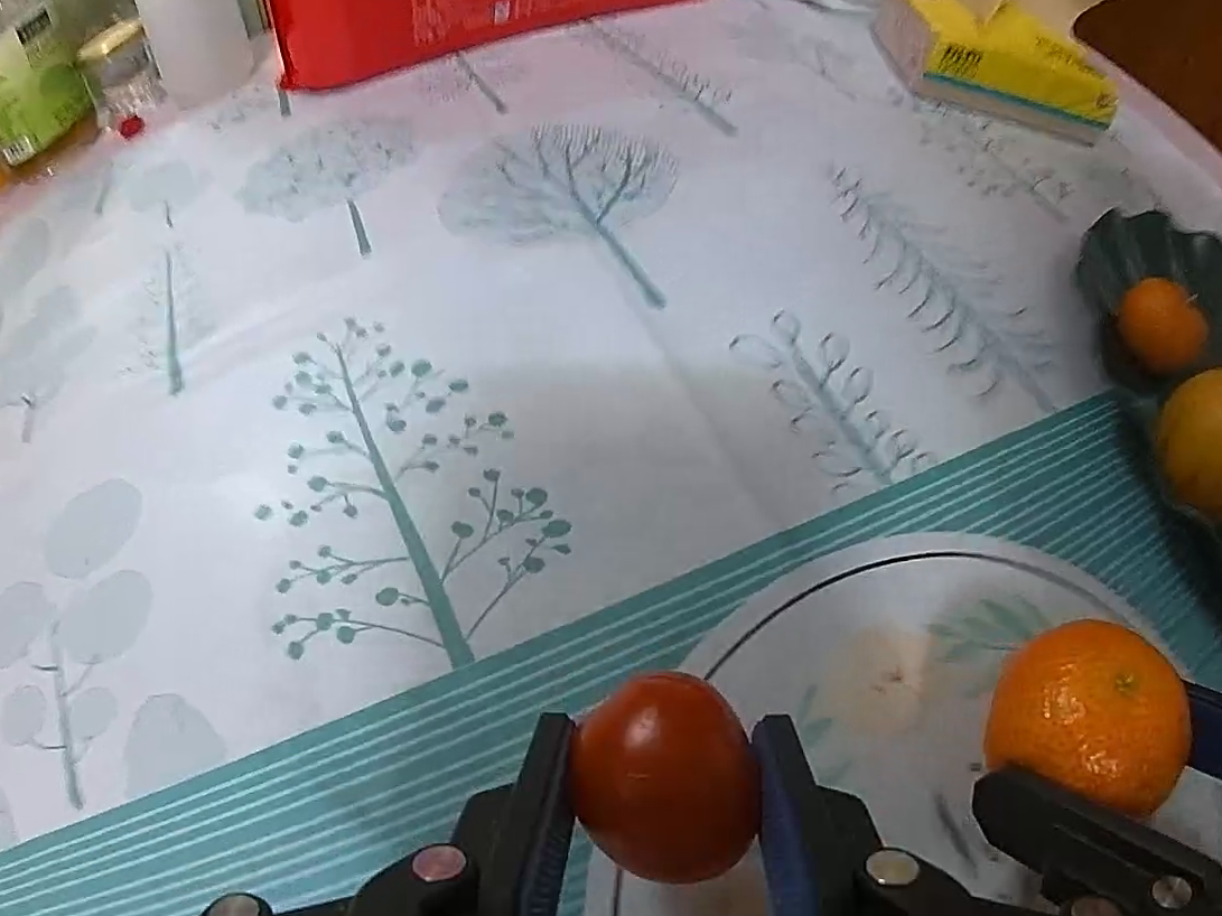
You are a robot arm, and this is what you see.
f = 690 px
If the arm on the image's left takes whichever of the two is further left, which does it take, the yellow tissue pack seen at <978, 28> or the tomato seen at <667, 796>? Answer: The tomato
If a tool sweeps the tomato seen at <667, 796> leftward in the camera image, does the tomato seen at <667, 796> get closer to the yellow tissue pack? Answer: No
